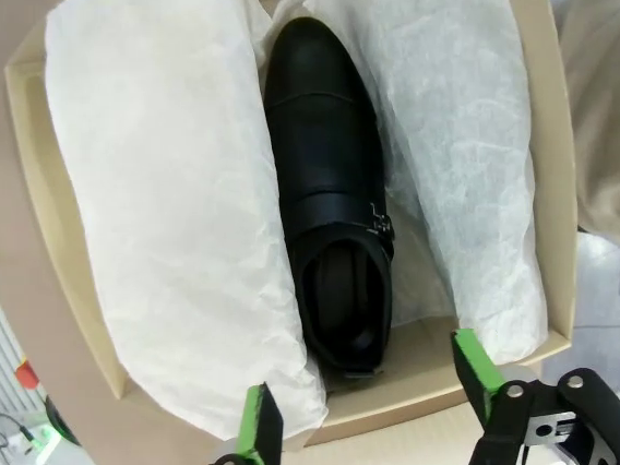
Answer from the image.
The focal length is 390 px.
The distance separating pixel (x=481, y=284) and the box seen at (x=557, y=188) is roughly 86 millimetres.
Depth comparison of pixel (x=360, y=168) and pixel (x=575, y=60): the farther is pixel (x=575, y=60).
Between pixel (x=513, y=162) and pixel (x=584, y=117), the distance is 170 millimetres.
